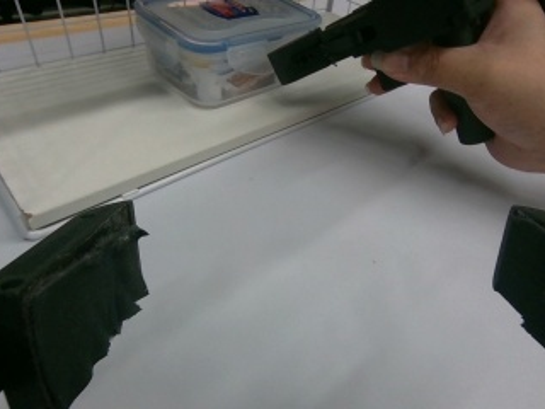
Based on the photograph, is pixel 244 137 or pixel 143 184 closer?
pixel 143 184

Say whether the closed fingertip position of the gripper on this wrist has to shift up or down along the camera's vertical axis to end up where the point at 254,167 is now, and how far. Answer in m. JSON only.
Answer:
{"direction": "up", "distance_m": 0.033}

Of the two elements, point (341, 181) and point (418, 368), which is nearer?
point (418, 368)

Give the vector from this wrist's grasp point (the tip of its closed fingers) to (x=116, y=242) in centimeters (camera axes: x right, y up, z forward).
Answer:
(-4.6, -0.1, -3.3)

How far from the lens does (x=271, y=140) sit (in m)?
0.278

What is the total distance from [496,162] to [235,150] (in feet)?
0.682

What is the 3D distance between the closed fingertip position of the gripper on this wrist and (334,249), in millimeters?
101

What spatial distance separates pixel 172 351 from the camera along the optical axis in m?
0.160

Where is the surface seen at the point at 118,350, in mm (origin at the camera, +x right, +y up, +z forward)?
(-65, -62, 158)

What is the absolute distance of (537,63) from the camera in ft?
0.619

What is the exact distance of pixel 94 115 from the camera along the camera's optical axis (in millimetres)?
252

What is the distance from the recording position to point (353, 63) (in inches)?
14.24

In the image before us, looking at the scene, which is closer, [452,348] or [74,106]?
[452,348]

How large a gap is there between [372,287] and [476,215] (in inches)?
4.08

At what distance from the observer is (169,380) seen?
0.151 m

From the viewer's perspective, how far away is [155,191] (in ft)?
0.747

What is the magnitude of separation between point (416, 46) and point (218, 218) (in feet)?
0.490

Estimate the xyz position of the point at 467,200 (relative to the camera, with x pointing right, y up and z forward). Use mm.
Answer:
(136, 3, 254)

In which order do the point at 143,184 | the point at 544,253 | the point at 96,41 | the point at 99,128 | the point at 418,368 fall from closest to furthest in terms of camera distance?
1. the point at 544,253
2. the point at 418,368
3. the point at 143,184
4. the point at 99,128
5. the point at 96,41

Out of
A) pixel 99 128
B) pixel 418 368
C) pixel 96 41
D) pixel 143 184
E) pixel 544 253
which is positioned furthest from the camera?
pixel 96 41

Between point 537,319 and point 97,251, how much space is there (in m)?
0.093

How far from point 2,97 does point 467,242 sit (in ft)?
1.048

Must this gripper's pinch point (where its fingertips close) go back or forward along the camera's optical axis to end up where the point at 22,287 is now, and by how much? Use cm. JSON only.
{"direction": "back", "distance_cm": 5.6}

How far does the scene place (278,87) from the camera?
1.016 feet

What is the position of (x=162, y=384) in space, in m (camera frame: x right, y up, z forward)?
(-0.044, -0.073, 0.150)

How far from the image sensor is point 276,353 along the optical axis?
0.164 meters
